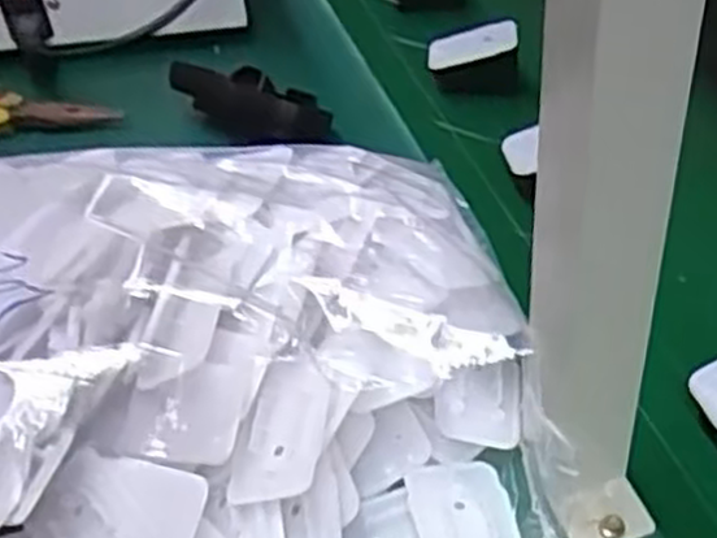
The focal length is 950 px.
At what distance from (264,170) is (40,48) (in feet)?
1.16

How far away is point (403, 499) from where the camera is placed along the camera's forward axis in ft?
1.40

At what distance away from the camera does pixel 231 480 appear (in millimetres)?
412

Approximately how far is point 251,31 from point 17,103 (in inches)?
7.44

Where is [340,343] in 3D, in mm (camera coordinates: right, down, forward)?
(-6, 31, 399)

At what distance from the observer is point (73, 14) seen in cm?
78.7

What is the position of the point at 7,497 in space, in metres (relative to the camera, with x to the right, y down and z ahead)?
(-0.134, 0.091, 0.407)

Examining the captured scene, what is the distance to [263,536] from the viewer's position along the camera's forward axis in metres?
0.40

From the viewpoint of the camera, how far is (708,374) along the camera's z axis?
0.46 metres

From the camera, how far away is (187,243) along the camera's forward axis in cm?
46.5

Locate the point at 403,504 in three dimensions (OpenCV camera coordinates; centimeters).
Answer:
(2.0, 10.5, 42.3)

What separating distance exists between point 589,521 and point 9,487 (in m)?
0.24

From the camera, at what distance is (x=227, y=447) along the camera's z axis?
0.42 metres

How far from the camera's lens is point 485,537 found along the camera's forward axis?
1.331 feet

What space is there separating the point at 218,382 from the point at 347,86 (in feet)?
1.39

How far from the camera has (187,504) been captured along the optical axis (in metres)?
0.41
